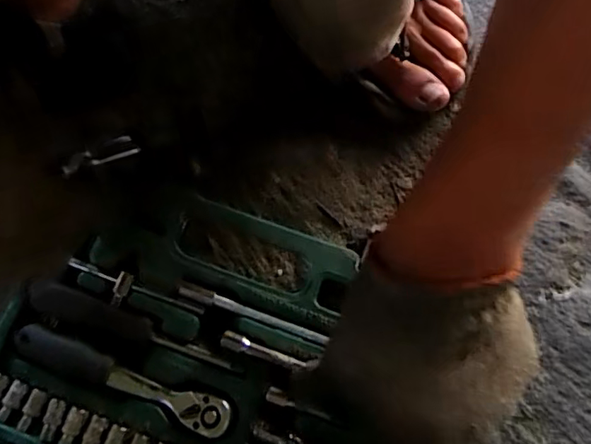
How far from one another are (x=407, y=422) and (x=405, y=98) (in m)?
0.23

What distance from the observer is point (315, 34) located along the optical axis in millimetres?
311

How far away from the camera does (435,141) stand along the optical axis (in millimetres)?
415

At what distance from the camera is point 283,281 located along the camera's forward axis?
0.39 metres

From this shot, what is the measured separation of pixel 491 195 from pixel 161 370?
0.789ft

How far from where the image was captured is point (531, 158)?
0.21 metres

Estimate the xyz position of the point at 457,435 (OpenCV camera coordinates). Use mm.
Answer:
(75, 99, 252)

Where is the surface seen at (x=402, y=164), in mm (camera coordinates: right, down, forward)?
(81, -44, 411)

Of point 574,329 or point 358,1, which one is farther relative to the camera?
point 574,329

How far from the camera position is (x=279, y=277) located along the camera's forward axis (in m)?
0.39

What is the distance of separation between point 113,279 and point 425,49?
0.28 metres

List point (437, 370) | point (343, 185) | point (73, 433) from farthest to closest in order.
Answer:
1. point (343, 185)
2. point (73, 433)
3. point (437, 370)

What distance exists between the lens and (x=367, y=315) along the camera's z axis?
0.26 m

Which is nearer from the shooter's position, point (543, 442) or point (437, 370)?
point (437, 370)

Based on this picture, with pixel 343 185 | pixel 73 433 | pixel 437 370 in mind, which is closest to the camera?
pixel 437 370

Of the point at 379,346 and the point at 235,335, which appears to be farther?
the point at 235,335

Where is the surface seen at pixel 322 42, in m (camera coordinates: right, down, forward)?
(0.016, -0.104, 0.314)

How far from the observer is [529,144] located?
0.21 m

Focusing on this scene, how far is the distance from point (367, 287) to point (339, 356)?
47 millimetres

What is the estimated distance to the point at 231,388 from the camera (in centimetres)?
35.0

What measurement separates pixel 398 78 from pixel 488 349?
223 millimetres

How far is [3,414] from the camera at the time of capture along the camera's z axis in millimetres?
349
